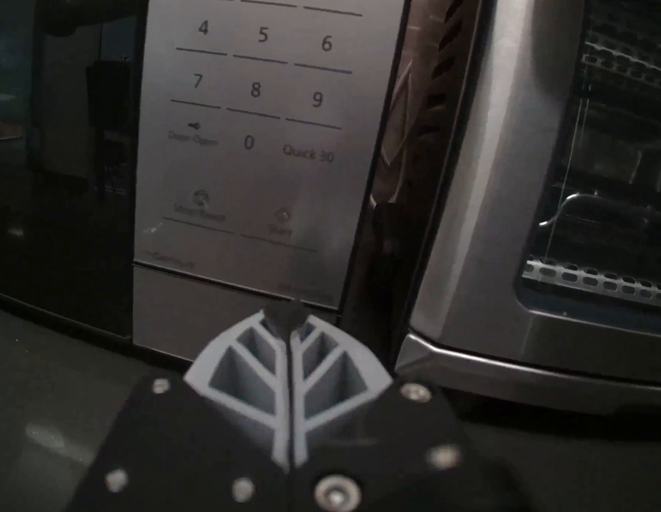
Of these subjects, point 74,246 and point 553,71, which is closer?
point 553,71

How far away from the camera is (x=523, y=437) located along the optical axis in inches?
7.03

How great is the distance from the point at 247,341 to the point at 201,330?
0.208ft

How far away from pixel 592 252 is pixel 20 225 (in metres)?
0.24

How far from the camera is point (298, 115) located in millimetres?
114

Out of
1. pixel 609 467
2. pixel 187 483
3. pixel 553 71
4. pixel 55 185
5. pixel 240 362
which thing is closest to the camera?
pixel 187 483

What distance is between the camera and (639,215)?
0.416 feet

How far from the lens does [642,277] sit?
0.13 meters

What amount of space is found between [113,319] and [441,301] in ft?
0.46

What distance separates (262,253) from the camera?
0.13 metres

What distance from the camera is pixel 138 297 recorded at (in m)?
0.14

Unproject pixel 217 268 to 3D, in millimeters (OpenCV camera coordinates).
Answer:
(-43, 5, 137)

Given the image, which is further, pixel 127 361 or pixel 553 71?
pixel 127 361

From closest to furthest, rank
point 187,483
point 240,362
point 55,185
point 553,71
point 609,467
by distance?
point 187,483 → point 240,362 → point 553,71 → point 55,185 → point 609,467

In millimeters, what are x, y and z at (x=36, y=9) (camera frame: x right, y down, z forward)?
(-111, -93, 103)

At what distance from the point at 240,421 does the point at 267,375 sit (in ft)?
0.04

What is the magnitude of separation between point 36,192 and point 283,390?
5.42 inches

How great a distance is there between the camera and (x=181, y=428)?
63 millimetres

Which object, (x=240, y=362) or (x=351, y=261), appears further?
(x=351, y=261)

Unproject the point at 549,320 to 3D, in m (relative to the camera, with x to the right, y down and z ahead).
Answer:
(0.081, 0.024, 0.135)

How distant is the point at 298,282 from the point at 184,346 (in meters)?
0.06

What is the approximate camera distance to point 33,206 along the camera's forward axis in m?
0.14

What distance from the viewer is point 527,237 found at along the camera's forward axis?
0.13 meters
